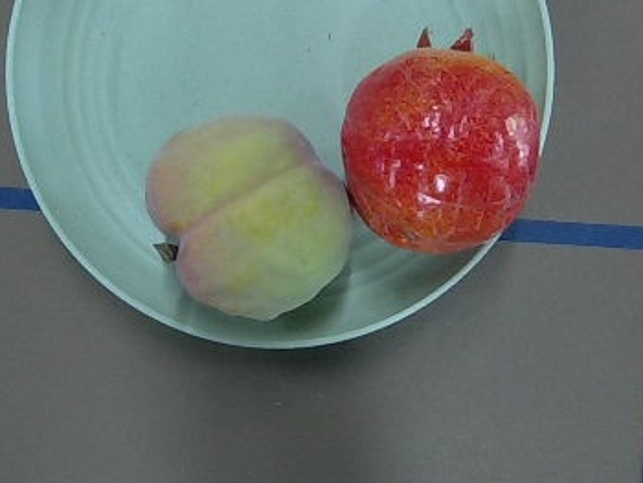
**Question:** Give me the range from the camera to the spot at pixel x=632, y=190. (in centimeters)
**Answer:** 37.1cm

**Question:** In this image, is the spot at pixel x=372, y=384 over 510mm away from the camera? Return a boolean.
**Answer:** False

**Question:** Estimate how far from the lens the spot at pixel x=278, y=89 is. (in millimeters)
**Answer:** 375mm

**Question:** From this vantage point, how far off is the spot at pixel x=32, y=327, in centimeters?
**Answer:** 40.1cm

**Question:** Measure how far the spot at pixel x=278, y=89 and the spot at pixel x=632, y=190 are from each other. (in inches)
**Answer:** 6.4in

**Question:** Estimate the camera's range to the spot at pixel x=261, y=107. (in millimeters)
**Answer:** 376mm

